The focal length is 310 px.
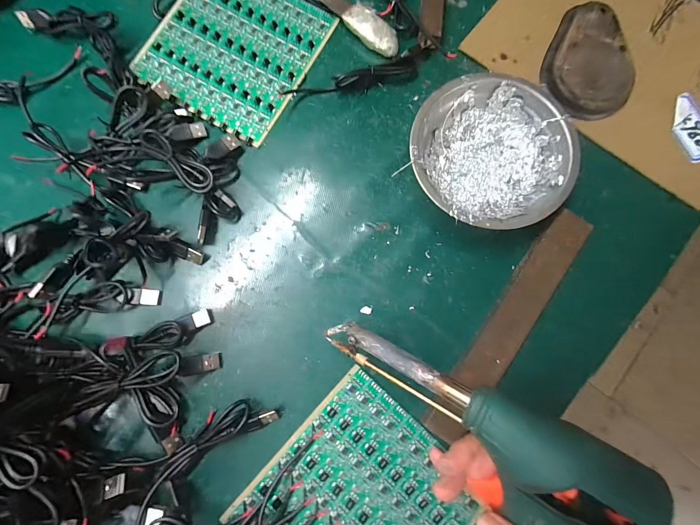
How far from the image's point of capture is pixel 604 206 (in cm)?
26.9

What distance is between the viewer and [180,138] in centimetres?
27.3

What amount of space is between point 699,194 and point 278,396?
386mm

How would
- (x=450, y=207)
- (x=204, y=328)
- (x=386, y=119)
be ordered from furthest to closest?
1. (x=386, y=119)
2. (x=204, y=328)
3. (x=450, y=207)

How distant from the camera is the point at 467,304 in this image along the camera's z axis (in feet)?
0.855

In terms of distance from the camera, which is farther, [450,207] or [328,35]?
[328,35]

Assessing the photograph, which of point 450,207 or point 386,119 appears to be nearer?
point 450,207

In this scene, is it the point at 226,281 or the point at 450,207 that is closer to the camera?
the point at 450,207

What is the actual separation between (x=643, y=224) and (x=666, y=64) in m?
0.154

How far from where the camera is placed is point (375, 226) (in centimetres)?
27.2

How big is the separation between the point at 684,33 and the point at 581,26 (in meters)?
0.103

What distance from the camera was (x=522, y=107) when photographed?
0.258 metres

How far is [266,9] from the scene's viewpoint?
0.296 metres

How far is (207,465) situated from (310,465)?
0.081m

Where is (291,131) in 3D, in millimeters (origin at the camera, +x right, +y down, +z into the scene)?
(-54, -120, 285)

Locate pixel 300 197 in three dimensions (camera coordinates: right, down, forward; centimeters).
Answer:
(-4.4, -5.8, 27.8)

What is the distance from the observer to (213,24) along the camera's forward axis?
0.291 meters

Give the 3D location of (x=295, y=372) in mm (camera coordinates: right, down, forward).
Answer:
(-45, 90, 254)

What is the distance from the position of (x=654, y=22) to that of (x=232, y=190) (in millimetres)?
416

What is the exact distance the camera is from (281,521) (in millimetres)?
233

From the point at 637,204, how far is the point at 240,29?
38.7 cm

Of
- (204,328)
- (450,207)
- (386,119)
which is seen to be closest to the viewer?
(450,207)

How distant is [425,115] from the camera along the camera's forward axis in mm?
247
